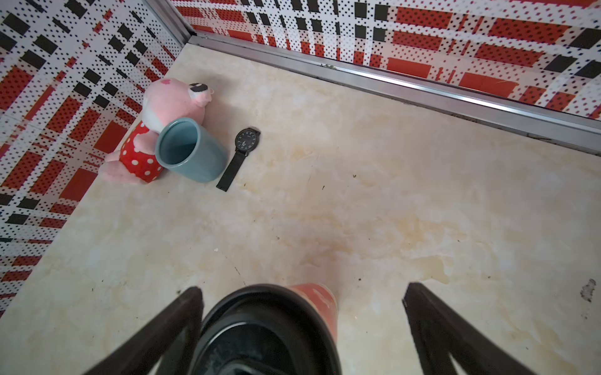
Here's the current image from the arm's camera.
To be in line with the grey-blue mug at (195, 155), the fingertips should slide 15 centimetres left.
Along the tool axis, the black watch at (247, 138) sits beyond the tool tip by 29 centimetres.
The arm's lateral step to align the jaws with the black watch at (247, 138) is 10 centimetres left.
